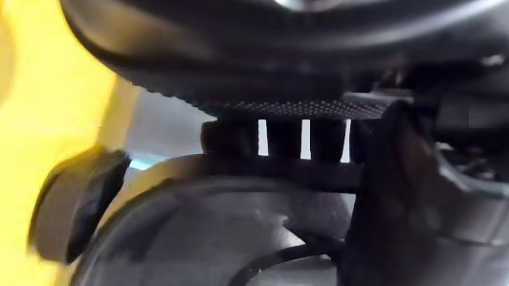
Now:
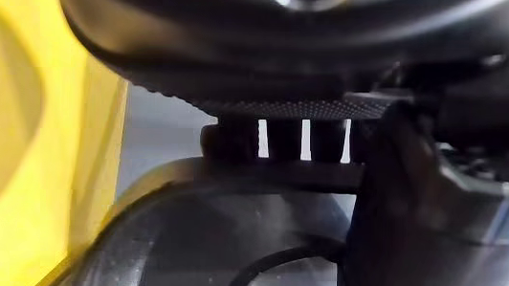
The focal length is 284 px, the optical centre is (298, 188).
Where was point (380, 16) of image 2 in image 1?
on the gripper
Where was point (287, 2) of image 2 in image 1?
moved
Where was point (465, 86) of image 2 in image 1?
on the gripper
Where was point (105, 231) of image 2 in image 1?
on the gripper
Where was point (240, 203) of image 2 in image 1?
moved
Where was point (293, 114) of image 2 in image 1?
on the gripper
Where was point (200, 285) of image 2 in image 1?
moved
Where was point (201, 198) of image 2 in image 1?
moved
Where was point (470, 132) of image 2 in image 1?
on the gripper
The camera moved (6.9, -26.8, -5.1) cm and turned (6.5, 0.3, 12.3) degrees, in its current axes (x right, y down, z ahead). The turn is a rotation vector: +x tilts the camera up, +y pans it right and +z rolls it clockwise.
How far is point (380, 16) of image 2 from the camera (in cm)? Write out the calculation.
Same point in image 1: it moves with the camera, so can't triangulate
Estimated depth ~ 3.8 cm
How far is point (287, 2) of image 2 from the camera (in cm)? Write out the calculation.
Same point in image 1: it moved, so can't triangulate
Estimated depth ~ 3.8 cm
